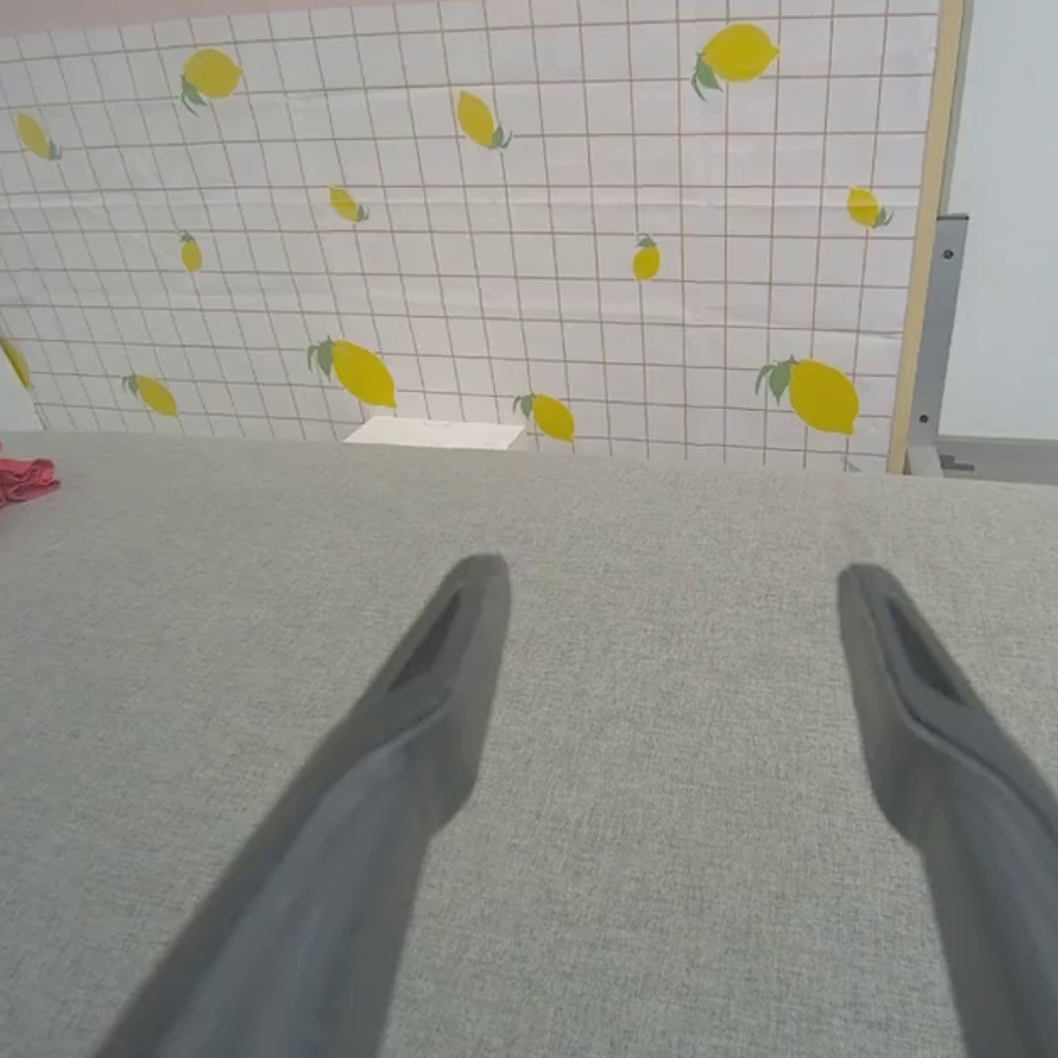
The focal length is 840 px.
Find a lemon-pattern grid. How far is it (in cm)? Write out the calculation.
Pixel: (533, 210)
Opposite edges: (414, 5), (422, 416)
Size in pixels = sqrt((422 - 414)**2 + (416 - 5)**2) = 411 px
Actual size ~ 46.2 cm
Depth = focal length * actual size / size in pixels = 840 * 46.2 / 411 = 94.4 cm
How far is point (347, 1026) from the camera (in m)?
0.063
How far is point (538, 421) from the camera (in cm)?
105.8
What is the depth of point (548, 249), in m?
0.942
